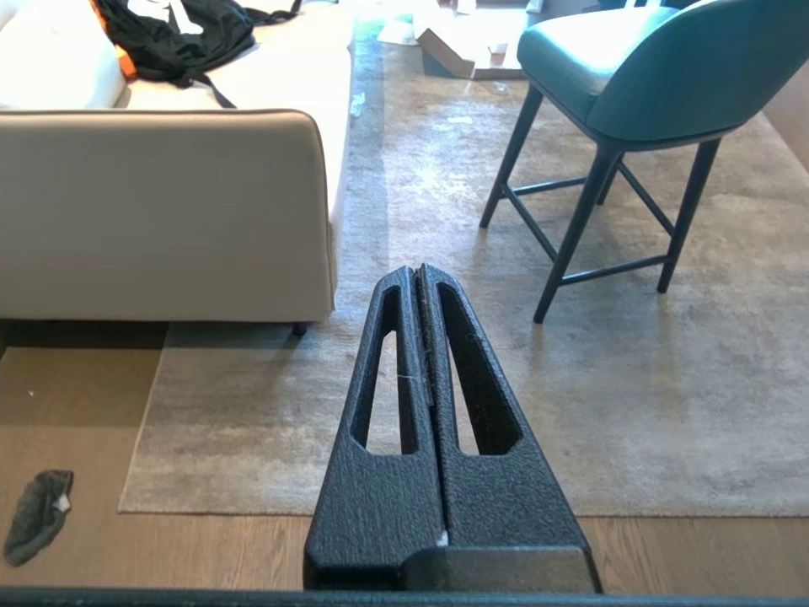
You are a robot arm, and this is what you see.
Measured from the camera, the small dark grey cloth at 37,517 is 109.5 cm away.
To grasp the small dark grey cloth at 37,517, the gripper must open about 10.8 cm.
